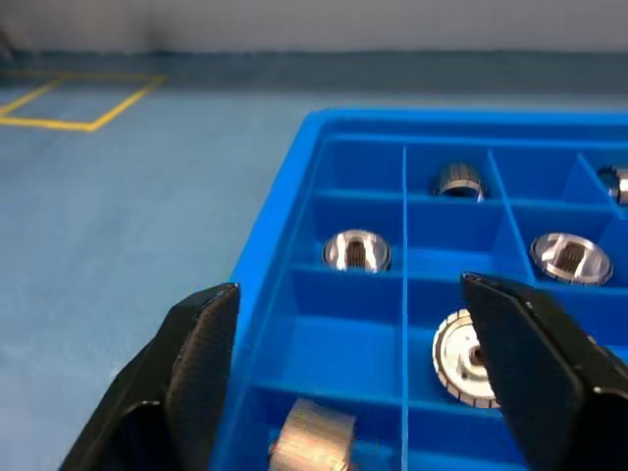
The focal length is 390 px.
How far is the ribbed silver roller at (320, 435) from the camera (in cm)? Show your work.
Physical size ≈ 2.4 cm
Edges: (280, 435), (353, 435)
Apparent size = 353 − 280 = 73 px
Depth = focal length × physical size ÷ apparent size = 390 × 2.4 ÷ 73 = 12.8 cm
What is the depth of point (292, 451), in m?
0.119
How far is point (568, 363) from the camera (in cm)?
6.2
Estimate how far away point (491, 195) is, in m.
0.220
